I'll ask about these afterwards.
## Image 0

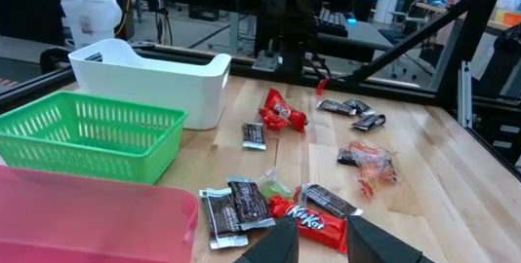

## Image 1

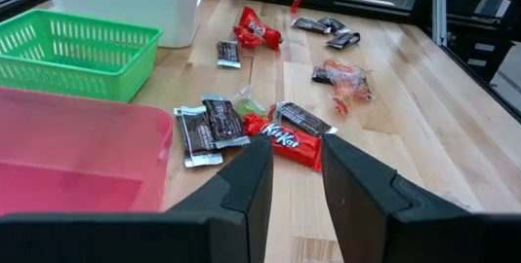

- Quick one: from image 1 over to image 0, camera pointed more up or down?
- Up
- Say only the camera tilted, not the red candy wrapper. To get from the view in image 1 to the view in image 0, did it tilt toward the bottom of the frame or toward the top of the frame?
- Toward the top of the frame
